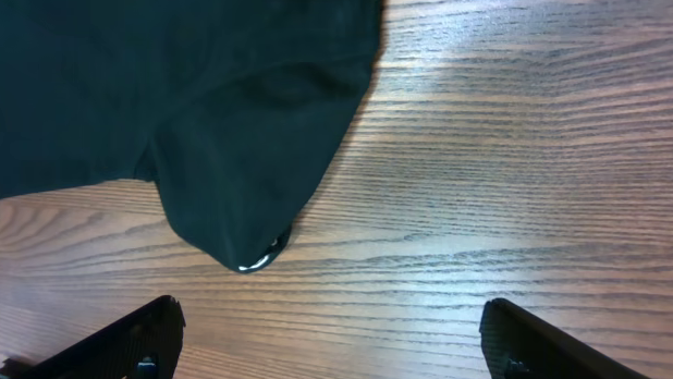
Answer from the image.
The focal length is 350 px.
Q: How far from the camera would you say the surface at (474,129) is?
Options: 54 cm | 31 cm | 17 cm
A: 17 cm
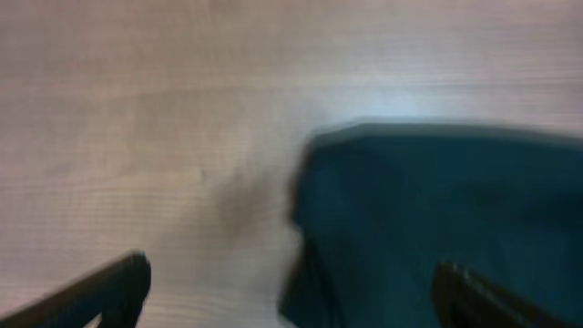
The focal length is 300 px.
Q: How far from the camera would you say the surface at (198,67) is?
Options: 60 cm | 31 cm
A: 31 cm
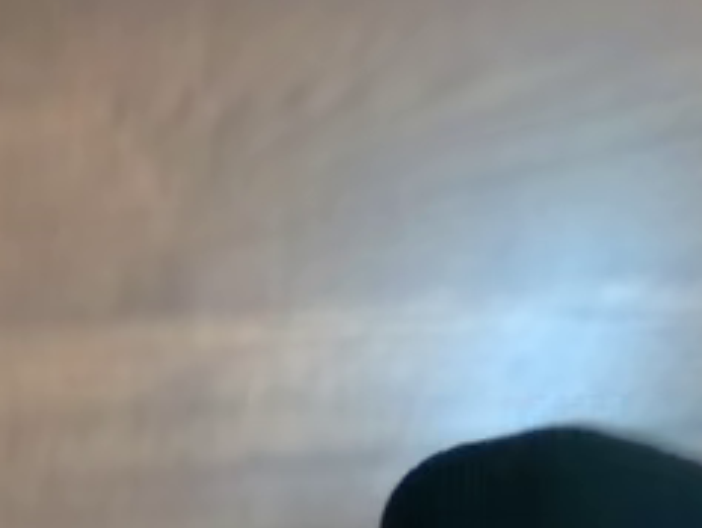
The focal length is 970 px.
Q: How far from the camera would you say the surface at (587,81) is?
Options: 92 cm | 52 cm
A: 52 cm
